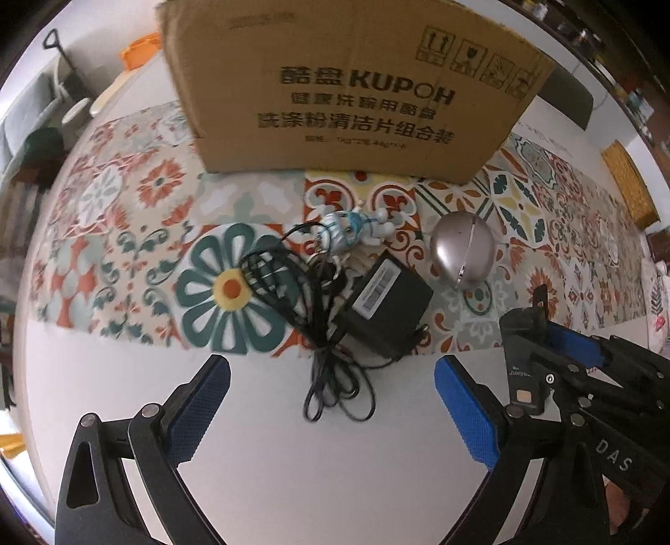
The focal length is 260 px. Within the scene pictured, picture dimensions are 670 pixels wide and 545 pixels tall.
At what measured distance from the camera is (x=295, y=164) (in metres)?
0.182

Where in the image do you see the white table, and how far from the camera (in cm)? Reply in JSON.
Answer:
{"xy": [272, 440], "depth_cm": 13.9}

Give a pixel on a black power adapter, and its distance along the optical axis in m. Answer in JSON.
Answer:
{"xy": [387, 310], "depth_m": 0.137}

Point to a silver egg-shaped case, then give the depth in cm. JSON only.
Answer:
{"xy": [463, 252], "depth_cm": 15.7}

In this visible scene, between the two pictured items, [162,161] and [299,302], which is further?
[162,161]

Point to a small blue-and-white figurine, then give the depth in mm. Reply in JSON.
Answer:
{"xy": [356, 229], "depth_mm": 157}

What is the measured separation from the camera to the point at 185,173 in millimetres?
187

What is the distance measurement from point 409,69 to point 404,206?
0.111 meters

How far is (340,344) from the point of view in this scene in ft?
0.524

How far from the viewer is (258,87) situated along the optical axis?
110mm

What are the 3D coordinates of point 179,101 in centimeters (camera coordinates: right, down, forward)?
(-9.4, -11.3, 10.7)

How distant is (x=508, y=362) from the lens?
0.124 m

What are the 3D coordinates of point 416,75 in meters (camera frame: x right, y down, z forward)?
(0.047, -0.117, 0.103)

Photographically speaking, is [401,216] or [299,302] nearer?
[299,302]

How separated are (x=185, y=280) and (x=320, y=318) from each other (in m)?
0.102

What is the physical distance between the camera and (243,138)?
5.85 inches

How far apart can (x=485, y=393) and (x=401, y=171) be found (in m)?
0.177

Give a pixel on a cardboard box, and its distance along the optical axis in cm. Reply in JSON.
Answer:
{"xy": [348, 92], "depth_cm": 11.9}

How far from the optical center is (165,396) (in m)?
0.138

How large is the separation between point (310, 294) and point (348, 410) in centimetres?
7.8

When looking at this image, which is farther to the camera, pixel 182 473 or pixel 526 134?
pixel 526 134

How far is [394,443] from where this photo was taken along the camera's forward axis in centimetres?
14.5
